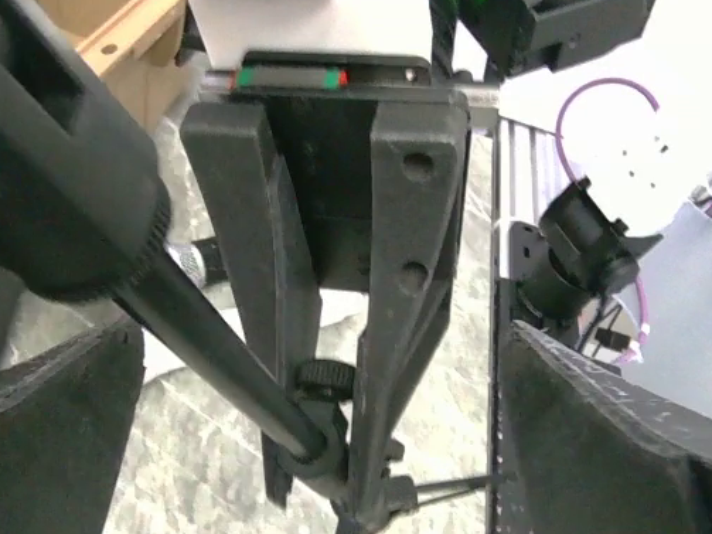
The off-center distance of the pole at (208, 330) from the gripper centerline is 1.8 cm to the left.
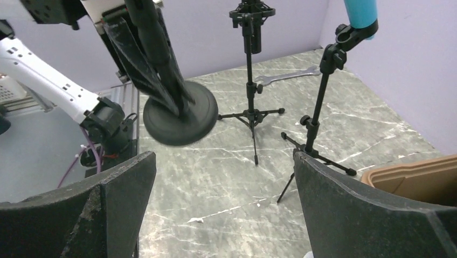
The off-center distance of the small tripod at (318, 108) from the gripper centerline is 15.1 cm to the right.
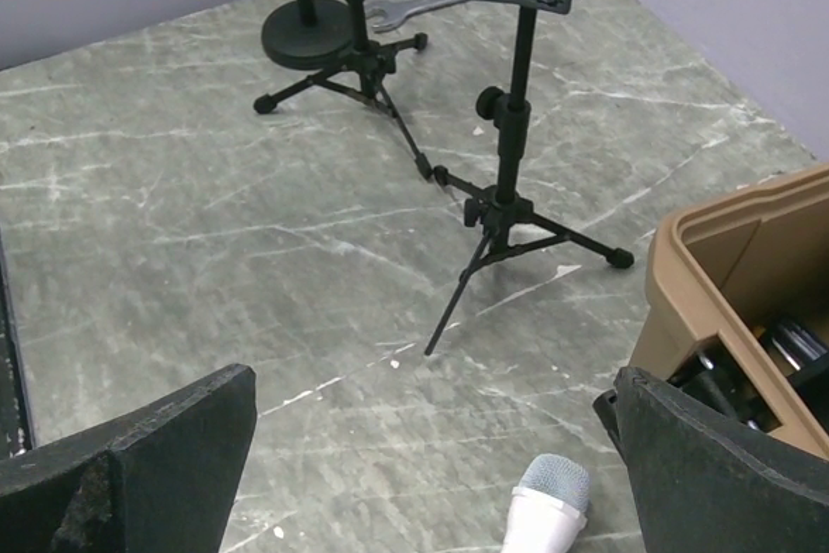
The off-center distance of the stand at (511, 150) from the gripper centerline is 4.1 cm to the right.
